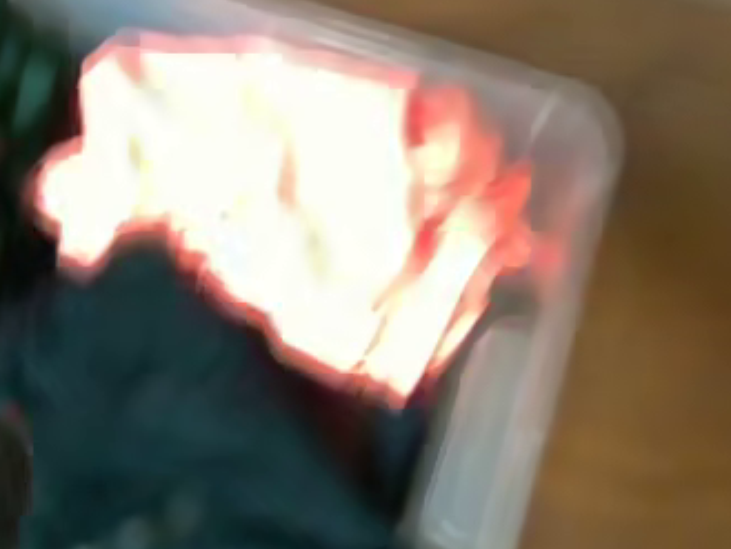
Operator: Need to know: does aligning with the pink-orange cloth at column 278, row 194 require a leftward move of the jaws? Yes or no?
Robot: yes
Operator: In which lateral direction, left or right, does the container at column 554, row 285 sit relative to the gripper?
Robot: right
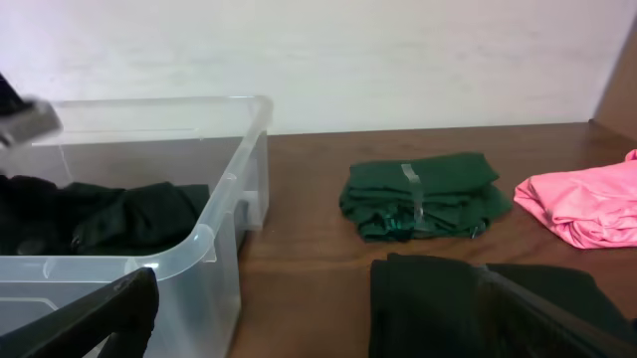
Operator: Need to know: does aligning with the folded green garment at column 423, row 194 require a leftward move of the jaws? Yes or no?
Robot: no
